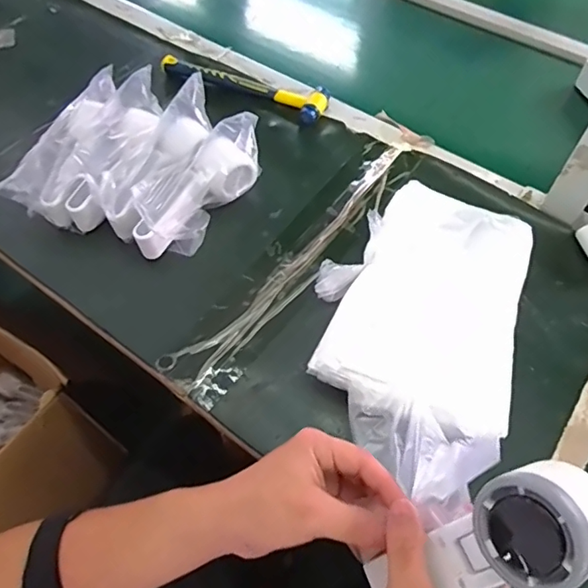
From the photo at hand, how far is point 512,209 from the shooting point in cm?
58.6

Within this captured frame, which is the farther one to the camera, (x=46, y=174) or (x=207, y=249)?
(x=207, y=249)

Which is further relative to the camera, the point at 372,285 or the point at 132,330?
the point at 132,330

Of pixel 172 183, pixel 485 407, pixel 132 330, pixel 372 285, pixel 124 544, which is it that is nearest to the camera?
pixel 124 544

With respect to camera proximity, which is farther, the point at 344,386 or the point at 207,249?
the point at 207,249

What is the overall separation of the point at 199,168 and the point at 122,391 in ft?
2.078

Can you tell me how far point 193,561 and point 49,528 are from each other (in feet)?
0.359

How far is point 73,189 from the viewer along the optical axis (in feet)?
1.796

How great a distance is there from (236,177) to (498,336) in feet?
1.067

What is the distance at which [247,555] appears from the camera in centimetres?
34.8

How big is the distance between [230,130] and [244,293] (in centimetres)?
18.7

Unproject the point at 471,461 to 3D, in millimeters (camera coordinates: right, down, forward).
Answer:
(117, 110, 339)

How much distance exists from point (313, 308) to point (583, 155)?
312 mm

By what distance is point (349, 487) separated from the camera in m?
0.366

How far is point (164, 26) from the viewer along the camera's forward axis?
820 mm

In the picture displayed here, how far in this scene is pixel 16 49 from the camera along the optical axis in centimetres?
78.0

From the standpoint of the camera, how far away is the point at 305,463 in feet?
1.120

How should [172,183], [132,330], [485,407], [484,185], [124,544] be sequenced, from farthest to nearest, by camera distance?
[132,330] > [484,185] > [172,183] > [485,407] > [124,544]

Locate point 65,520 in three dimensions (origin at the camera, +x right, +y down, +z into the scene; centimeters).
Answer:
(-16.9, 16.7, 37.9)

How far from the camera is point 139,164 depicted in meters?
0.557

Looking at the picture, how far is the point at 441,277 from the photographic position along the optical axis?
49.9 cm

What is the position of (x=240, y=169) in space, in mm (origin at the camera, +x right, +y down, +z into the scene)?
(-60, -140, 580)

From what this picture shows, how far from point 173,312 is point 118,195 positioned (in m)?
0.196
